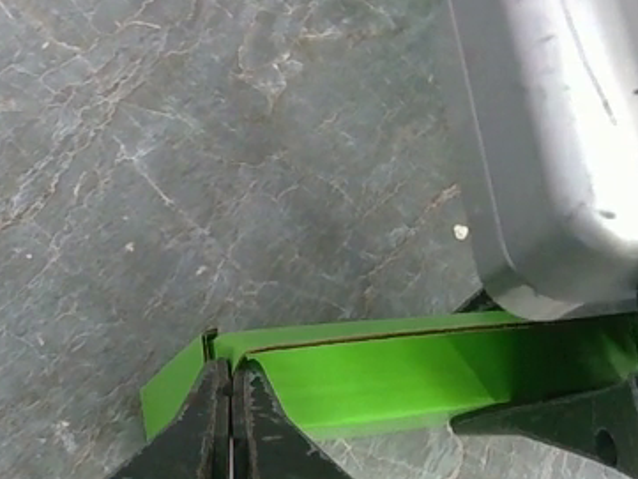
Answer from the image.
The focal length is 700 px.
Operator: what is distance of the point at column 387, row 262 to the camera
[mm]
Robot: 274 mm
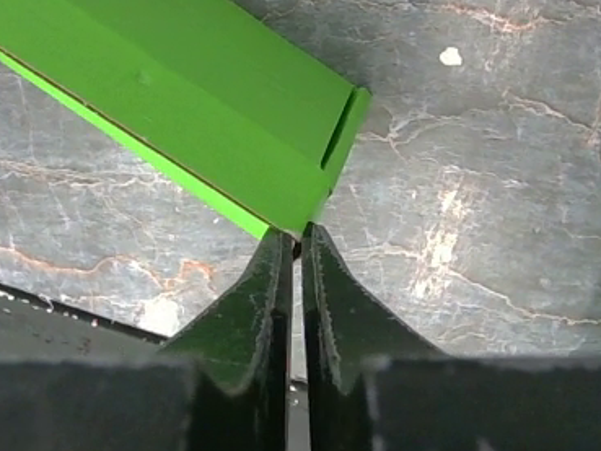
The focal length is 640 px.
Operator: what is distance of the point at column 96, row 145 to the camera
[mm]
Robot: 251 mm
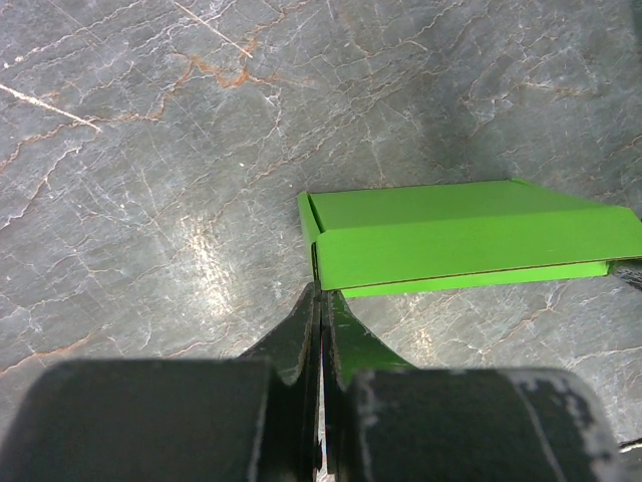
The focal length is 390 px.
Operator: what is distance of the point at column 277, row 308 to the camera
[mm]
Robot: 231 mm
